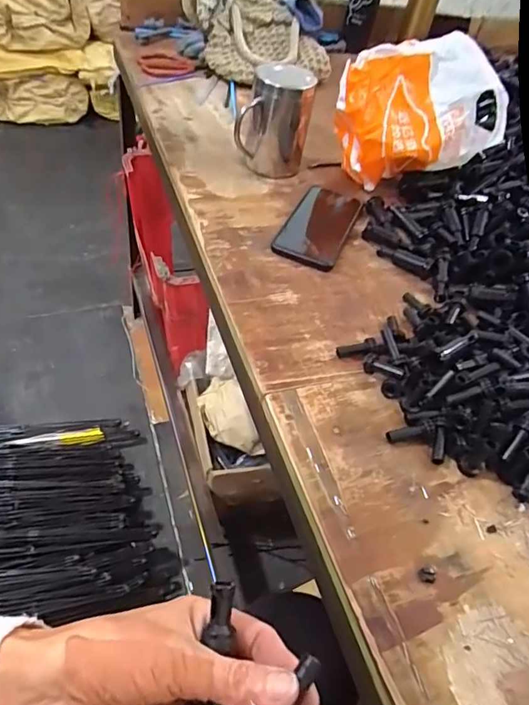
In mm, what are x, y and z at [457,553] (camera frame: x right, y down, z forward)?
(139, 145, 357)

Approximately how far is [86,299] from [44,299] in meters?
0.114

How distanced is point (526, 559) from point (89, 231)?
1.539 meters

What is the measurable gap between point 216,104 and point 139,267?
0.590 metres

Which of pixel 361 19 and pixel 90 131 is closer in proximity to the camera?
pixel 361 19

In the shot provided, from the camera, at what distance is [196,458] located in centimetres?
98.9

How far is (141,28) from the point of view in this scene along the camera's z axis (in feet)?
2.968

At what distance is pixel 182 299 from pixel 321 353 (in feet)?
1.645

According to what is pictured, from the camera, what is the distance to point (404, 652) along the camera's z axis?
309mm

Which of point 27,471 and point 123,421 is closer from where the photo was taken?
point 27,471

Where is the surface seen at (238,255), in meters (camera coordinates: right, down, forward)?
(-0.029, -0.107, 0.547)

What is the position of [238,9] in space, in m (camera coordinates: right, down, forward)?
(-0.044, -0.594, 0.859)

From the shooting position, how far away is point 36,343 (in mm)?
1333

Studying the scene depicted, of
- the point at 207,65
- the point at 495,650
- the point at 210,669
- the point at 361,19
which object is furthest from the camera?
the point at 361,19

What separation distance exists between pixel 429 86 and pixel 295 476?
1.637 ft

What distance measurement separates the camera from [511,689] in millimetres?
306

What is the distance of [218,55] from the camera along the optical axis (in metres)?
0.829

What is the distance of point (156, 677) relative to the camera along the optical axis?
0.229 metres

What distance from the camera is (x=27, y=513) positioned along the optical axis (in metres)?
0.950

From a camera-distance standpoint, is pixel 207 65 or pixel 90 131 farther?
pixel 90 131

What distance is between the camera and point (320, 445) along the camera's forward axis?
400 millimetres

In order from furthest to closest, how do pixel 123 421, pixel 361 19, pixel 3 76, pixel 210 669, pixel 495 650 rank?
1. pixel 3 76
2. pixel 123 421
3. pixel 361 19
4. pixel 495 650
5. pixel 210 669

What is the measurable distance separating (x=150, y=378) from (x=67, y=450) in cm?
27.9
